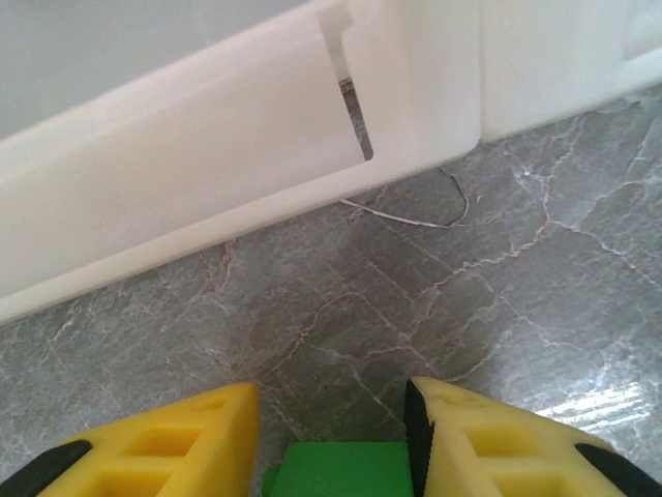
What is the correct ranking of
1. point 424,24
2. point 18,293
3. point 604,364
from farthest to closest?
point 604,364, point 18,293, point 424,24

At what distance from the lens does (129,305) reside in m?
0.101

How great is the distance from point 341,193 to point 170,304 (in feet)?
0.198

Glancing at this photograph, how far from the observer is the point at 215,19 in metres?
0.087

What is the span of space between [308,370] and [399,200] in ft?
0.147

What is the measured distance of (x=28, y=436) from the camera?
0.110 metres

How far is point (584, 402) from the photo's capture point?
89mm

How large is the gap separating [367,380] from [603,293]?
55 mm

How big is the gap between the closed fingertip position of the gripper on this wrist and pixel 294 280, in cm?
2.9

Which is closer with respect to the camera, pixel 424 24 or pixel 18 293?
pixel 424 24

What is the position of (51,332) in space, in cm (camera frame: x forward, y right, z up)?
(10.5, -7.2, -2.2)

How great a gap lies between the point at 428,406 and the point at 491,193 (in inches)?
1.80

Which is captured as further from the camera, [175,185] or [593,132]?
[593,132]

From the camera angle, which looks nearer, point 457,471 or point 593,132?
point 457,471

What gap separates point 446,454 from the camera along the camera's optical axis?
62 millimetres

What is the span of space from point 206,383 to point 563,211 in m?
0.091

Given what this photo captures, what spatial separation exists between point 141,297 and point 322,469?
0.059 meters

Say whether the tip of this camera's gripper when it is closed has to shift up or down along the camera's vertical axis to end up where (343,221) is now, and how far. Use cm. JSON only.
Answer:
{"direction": "up", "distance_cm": 4.1}

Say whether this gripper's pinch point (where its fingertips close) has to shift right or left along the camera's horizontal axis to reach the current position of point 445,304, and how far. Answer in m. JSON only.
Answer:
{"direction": "right", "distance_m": 0.025}

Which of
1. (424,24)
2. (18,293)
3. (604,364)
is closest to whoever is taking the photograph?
(424,24)

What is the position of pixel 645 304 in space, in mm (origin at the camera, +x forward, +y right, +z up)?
(85, 68, -12)

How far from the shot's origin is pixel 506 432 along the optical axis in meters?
0.070

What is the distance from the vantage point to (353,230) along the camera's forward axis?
9.2 cm

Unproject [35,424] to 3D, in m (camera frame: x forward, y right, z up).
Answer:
(0.109, -0.078, -0.047)

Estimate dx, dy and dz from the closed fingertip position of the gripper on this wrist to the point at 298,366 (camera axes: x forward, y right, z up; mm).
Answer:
(3, -8, 7)

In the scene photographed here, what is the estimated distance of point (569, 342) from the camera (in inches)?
3.46

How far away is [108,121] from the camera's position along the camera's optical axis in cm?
4.8
